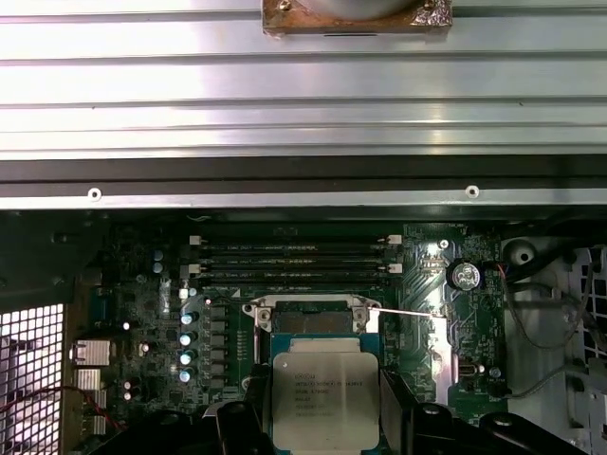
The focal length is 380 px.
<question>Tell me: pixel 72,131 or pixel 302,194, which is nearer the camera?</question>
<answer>Pixel 302,194.</answer>
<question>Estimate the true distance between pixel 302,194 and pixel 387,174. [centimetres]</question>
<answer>About 3.1 cm.</answer>
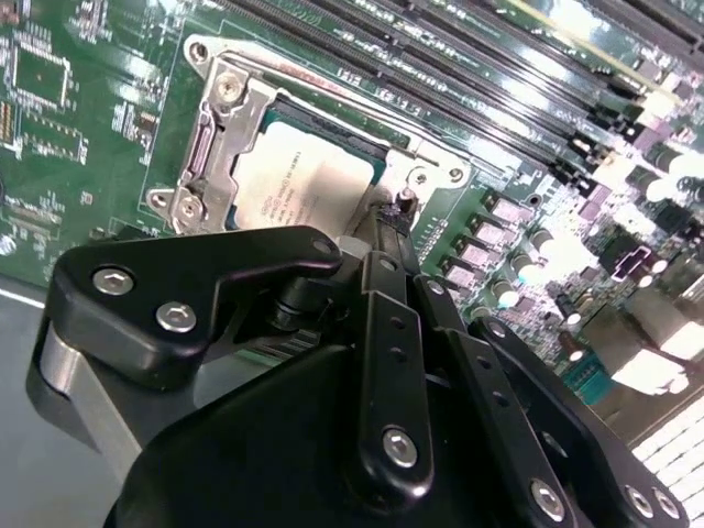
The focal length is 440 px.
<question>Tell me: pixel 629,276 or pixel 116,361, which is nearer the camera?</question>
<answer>Pixel 116,361.</answer>
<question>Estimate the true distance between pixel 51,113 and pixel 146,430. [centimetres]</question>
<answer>About 13.2 cm.</answer>
